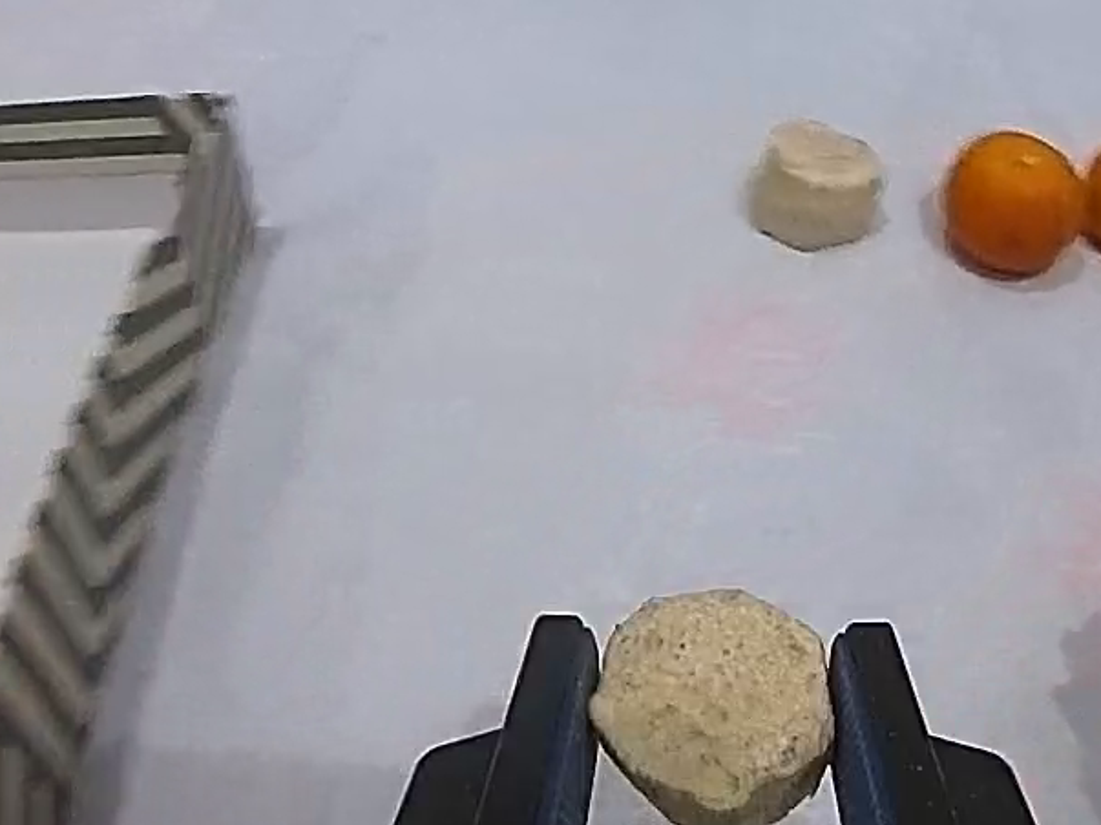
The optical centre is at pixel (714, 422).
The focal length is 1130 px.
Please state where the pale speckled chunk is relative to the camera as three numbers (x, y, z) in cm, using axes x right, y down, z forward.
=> (0.0, 3.4, 10.8)
